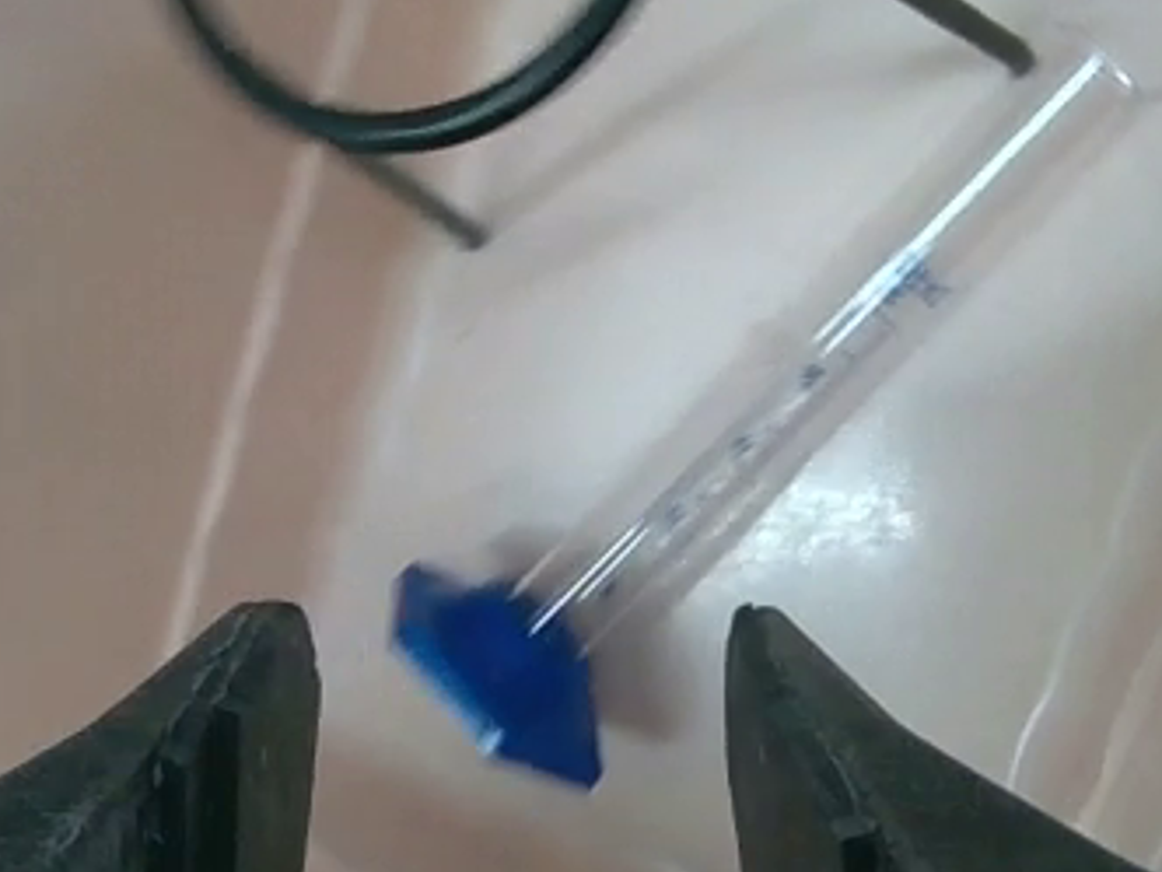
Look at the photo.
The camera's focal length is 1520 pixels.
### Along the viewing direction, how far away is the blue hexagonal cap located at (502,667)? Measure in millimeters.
Estimated at 291 millimeters.

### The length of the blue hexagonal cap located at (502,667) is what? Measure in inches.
2.2 inches, roughly.

